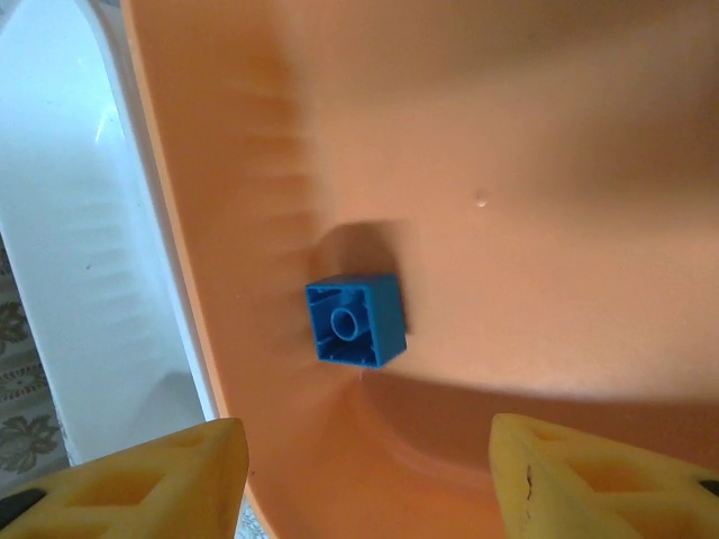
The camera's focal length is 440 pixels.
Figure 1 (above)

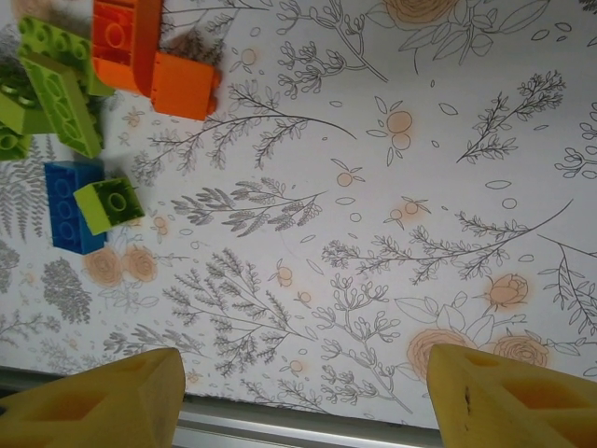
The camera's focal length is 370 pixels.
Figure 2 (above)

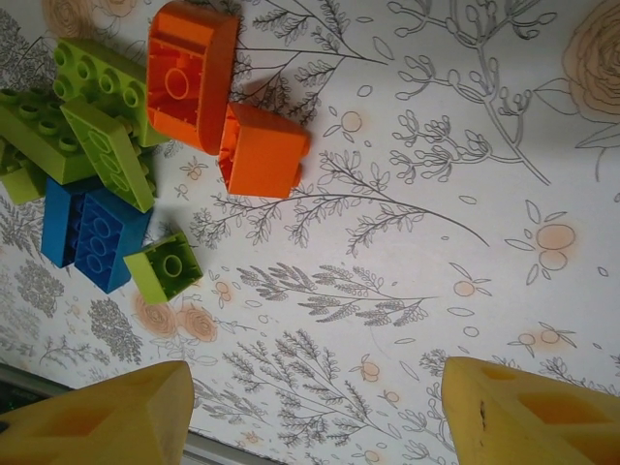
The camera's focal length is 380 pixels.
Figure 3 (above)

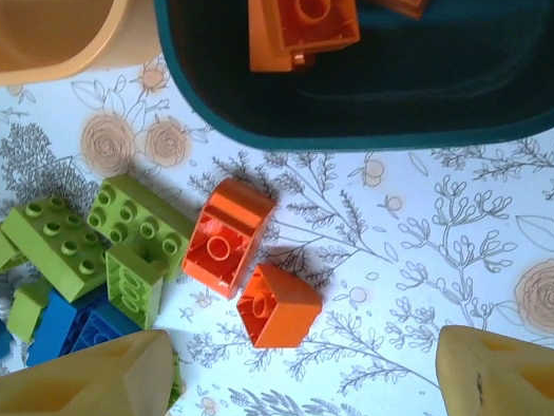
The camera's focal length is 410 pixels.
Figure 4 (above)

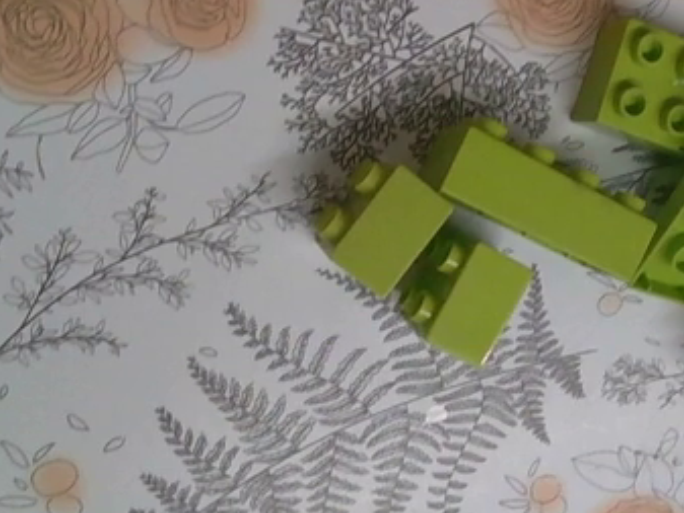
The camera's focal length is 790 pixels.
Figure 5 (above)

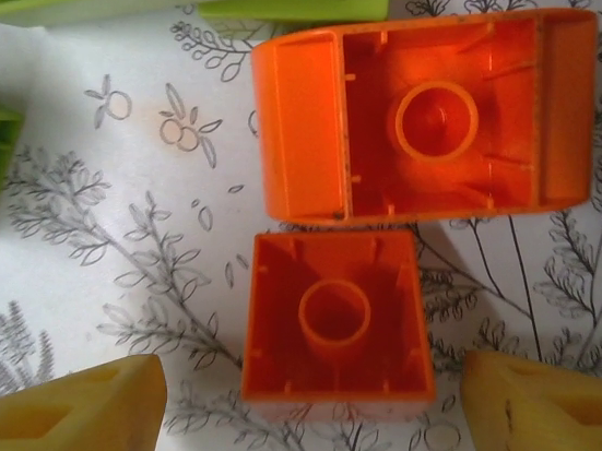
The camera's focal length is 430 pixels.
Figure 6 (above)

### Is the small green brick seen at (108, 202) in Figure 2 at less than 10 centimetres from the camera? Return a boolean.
false

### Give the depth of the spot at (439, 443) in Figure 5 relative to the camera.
25.5 centimetres

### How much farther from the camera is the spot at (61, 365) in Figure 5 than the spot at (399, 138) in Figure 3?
7.8 centimetres

